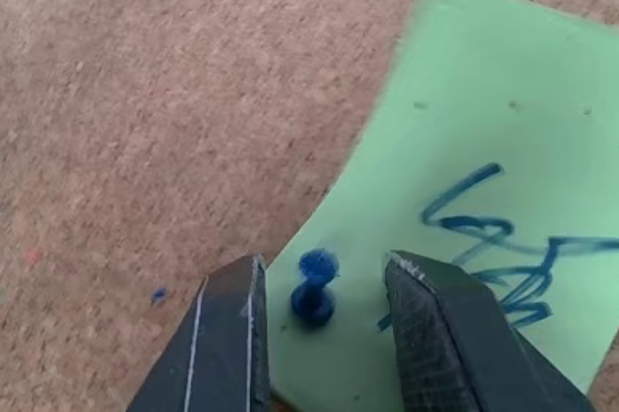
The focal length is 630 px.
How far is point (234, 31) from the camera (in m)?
0.15
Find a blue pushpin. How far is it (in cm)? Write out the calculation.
Position in the image: (312, 301)
Edges: (309, 325), (317, 250)
Apparent size = √((317 - 309)² + (325 - 250)²) = 75 px
Actual size ≈ 1.3 cm
Distance = focal length · actual size / apparent size = 630 · 1.3 / 75 = 10.9 cm
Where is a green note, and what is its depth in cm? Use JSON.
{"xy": [535, 150], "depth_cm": 10.9}
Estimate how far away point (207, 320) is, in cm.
8.0
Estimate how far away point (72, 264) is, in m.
0.12
